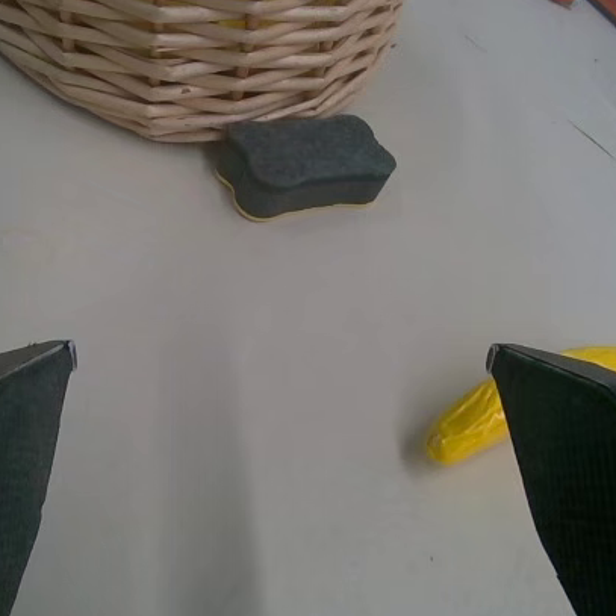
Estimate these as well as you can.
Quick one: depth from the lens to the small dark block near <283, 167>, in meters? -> 0.219 meters.
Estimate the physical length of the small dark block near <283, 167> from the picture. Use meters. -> That's around 0.070 meters.
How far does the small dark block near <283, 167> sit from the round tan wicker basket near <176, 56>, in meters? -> Straight line: 0.053 meters.
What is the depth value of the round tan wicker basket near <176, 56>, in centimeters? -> It's roughly 20.2 centimeters from the lens.
